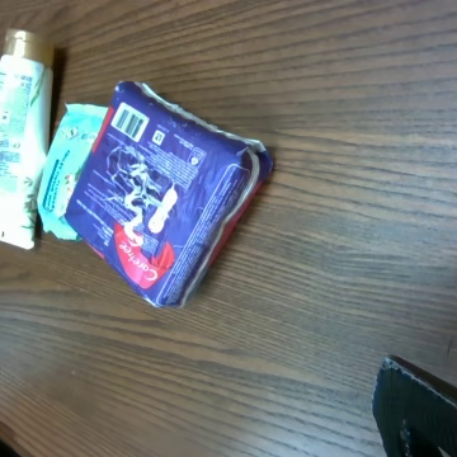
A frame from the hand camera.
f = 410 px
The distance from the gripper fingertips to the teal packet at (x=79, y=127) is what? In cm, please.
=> 31.8 centimetres
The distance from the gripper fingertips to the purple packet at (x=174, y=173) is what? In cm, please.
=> 19.2 centimetres
